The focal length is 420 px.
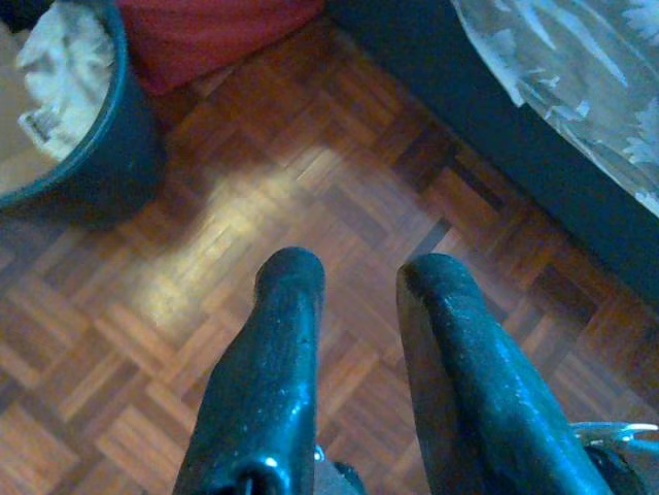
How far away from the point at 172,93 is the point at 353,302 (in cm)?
41.8

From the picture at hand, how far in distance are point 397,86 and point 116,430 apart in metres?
0.661

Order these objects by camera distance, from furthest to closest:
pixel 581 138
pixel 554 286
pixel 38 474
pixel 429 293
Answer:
pixel 554 286
pixel 38 474
pixel 581 138
pixel 429 293

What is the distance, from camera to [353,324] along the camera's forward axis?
0.630 meters

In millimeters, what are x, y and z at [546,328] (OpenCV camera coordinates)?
(344, 125, 663)

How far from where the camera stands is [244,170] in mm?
627

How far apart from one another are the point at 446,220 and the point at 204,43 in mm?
437

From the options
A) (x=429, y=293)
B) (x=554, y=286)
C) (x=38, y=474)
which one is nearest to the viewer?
(x=429, y=293)

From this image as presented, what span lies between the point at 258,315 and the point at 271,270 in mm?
19

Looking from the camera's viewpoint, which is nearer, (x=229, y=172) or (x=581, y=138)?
(x=581, y=138)

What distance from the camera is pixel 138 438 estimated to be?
0.573 m

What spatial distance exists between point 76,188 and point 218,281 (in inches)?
10.62

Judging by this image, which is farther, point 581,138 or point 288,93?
point 288,93

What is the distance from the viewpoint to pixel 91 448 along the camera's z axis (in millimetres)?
564

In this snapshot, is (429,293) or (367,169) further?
(367,169)

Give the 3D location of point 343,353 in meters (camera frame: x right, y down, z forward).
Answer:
(0.015, 0.154, 0.623)

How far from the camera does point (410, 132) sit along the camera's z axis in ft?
2.167

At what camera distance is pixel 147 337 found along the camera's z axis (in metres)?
0.589

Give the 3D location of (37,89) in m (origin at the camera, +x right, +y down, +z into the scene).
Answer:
(-0.314, -0.172, 0.432)

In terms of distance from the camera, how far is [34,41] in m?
0.412

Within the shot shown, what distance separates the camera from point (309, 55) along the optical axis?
2.118 feet

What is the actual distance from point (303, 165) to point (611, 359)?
59.1cm

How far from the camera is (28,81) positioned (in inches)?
16.95
